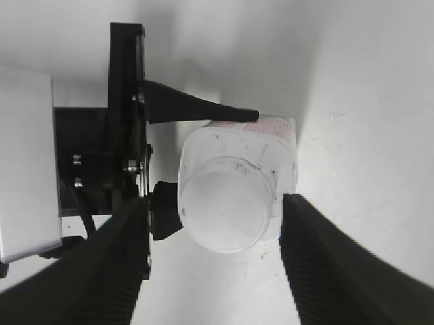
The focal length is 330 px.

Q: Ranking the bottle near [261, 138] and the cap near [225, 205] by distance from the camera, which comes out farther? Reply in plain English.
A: Measured from the camera, the farther of the bottle near [261, 138] and the cap near [225, 205] is the bottle.
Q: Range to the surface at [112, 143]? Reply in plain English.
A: Along the camera's viewing axis, the surface at [112, 143] is 0.189 m out.
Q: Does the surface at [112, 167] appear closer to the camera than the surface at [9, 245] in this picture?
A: No
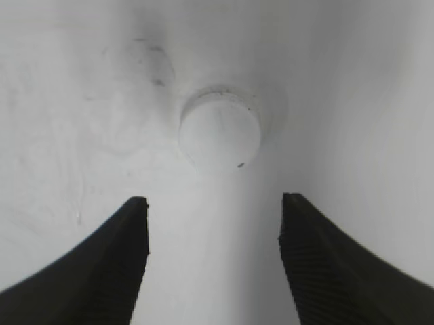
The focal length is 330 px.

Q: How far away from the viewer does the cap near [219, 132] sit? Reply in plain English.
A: The range from the camera to the cap near [219, 132] is 0.160 m.
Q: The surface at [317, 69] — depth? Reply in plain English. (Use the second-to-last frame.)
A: The distance between the lens and the surface at [317, 69] is 0.237 m.
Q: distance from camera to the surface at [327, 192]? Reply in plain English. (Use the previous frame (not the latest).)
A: The depth of the surface at [327, 192] is 0.256 m.
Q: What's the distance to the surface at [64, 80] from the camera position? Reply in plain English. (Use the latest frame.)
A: From the lens, the surface at [64, 80] is about 0.152 m away.
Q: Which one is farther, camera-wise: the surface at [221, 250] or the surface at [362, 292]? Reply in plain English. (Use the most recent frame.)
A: Of the two, the surface at [221, 250] and the surface at [362, 292], the farther is the surface at [221, 250].
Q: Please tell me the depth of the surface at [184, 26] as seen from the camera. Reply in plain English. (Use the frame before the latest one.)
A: The depth of the surface at [184, 26] is 0.252 m.
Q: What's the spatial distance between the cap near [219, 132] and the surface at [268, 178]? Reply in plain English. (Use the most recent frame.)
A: Measured point to point, the cap near [219, 132] and the surface at [268, 178] are 0.037 m apart.
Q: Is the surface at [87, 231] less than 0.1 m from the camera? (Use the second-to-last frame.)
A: No
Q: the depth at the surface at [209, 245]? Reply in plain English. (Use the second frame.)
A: Relative to the camera, the surface at [209, 245] sits at a depth of 0.196 m.
